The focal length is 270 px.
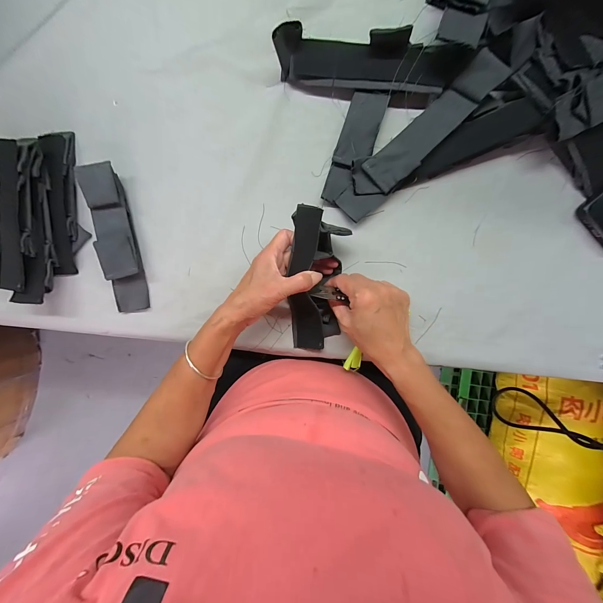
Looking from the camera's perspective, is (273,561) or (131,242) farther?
(131,242)

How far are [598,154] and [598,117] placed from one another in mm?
42

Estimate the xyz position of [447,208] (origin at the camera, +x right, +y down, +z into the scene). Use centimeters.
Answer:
(18.9, -12.1, 35.0)

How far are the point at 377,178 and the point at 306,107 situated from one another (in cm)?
13.5

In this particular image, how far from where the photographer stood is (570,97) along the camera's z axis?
0.290 meters

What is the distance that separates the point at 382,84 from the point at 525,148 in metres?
0.195

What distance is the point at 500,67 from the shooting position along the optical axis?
0.301 m

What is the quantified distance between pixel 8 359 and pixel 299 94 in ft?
4.953

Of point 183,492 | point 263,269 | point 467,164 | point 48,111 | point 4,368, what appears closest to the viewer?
point 183,492

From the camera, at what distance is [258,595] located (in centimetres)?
15.2

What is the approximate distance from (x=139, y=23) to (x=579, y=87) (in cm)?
53.8

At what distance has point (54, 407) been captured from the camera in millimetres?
1278

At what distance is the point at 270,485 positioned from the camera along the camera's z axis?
0.198m

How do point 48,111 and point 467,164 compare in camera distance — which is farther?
point 48,111

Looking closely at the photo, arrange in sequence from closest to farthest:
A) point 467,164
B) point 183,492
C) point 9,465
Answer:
point 183,492 < point 467,164 < point 9,465

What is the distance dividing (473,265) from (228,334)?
1.061 feet

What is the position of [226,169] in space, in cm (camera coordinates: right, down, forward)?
(-10.1, -17.8, 36.5)

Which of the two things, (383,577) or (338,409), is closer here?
(383,577)

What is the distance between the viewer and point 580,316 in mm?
349

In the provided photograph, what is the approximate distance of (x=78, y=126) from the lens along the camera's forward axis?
37.8cm

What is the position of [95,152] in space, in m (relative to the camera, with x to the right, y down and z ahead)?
(-0.291, -0.210, 0.379)

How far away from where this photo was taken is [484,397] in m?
0.945

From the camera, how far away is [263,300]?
0.953 feet
